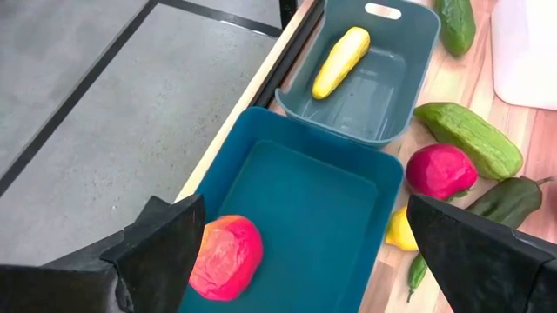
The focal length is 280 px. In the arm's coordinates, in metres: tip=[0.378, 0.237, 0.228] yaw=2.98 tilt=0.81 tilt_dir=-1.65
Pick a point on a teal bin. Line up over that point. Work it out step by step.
Teal bin: pixel (364, 112)
Spot straight below the gripper: (309, 266)
Gap right in the picture ≈ 0.083 m
Gap up in the picture ≈ 0.193 m
Picture right, in the arm's axes = (cos(yaw), sin(yaw)) = (cos(2.98), sin(2.98)) = (-0.987, 0.161)
Picture up, in the arm's axes = (-sin(yaw), cos(yaw)) = (-0.161, -0.987)
Move = gap right × picture right + gap up × picture up = 0.083 × (-0.987, 0.161) + 0.193 × (-0.161, -0.987) = (-0.113, -0.177) m
Target = tip + move = (0.378, 0.237) + (-0.113, -0.177) = (0.265, 0.060) m
Distance to move = √((-0.113)² + (-0.177)²) = 0.210 m
Lined up before the move (within 0.02 m)? 0.210 ≥ 0.02, so no
